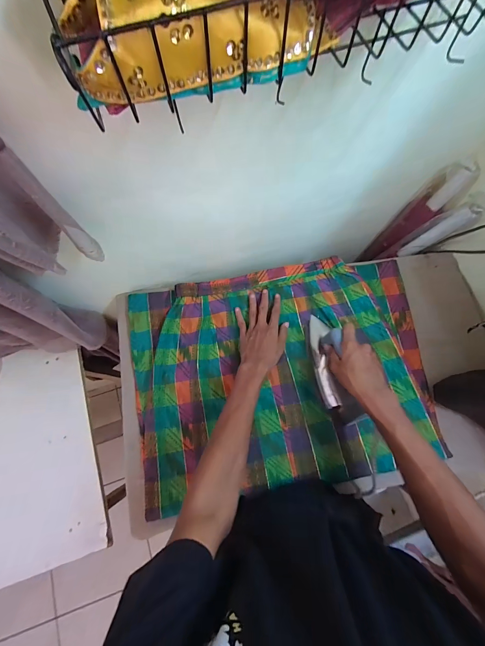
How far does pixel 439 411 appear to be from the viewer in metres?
0.606

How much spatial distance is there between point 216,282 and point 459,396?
56.1 centimetres

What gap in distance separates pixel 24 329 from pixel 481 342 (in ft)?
3.058

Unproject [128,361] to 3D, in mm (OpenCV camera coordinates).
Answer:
(-240, 81, 591)

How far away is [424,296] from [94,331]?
765mm

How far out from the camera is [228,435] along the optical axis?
41.6 centimetres

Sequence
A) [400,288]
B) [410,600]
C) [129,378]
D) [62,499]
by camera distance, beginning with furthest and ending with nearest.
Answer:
[62,499] > [400,288] > [129,378] > [410,600]

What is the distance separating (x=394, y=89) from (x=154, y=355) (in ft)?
1.901

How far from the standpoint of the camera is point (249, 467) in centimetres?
51.8

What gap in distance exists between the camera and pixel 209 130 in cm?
34.8

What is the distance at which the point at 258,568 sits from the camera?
286 mm

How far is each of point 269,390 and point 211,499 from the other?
0.252m

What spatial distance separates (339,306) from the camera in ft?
2.039

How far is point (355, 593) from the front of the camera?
0.781 feet

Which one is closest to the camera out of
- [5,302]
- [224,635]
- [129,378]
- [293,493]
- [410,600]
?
[224,635]

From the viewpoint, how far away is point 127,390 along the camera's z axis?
1.877 feet

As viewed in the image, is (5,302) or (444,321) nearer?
(5,302)

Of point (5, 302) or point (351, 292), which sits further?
point (351, 292)

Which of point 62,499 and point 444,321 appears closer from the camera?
point 444,321

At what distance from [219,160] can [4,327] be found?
48.7 centimetres

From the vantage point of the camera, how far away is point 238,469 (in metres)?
0.396

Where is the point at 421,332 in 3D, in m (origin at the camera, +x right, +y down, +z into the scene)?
(0.415, 0.021, 0.654)

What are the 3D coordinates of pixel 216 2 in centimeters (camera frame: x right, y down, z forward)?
(-1.5, -18.4, 16.2)
